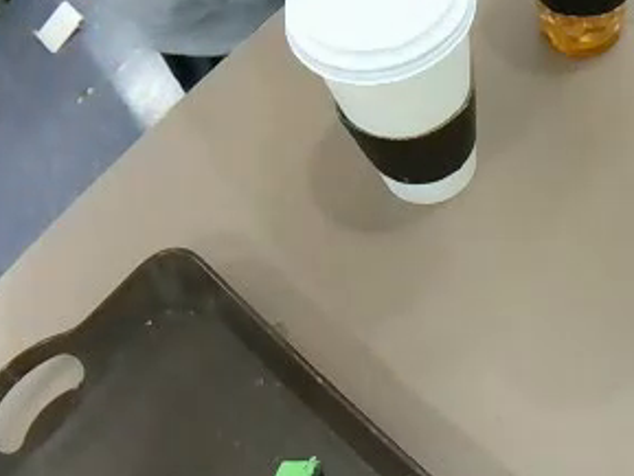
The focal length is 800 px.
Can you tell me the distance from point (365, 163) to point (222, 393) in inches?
6.70

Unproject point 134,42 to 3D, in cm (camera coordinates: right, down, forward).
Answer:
(-45.3, -47.1, 187.8)

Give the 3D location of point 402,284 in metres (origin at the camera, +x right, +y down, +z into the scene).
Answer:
(0.050, 0.027, 0.467)

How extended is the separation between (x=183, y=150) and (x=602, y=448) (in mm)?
339

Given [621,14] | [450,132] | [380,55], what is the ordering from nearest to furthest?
[380,55], [450,132], [621,14]

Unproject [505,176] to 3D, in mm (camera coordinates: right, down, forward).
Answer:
(115, -38, 478)

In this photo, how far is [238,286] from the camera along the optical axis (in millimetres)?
497

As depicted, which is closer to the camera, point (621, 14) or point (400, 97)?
point (400, 97)

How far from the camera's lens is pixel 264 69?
0.563 metres

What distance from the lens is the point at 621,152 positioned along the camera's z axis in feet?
1.518

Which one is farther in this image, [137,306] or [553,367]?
[137,306]

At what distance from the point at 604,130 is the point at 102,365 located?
0.351 metres

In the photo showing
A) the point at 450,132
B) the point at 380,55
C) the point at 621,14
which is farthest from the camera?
the point at 621,14

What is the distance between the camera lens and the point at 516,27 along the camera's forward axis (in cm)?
52.0

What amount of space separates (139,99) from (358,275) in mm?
1432

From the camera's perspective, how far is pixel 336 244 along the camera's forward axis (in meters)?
0.490

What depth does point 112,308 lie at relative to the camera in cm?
48.6

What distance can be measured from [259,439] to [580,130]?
272 millimetres

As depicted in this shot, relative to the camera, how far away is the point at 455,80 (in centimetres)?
38.1

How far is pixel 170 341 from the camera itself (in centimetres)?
49.3

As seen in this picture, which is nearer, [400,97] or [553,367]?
[400,97]

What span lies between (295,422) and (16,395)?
7.64 inches

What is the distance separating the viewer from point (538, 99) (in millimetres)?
493
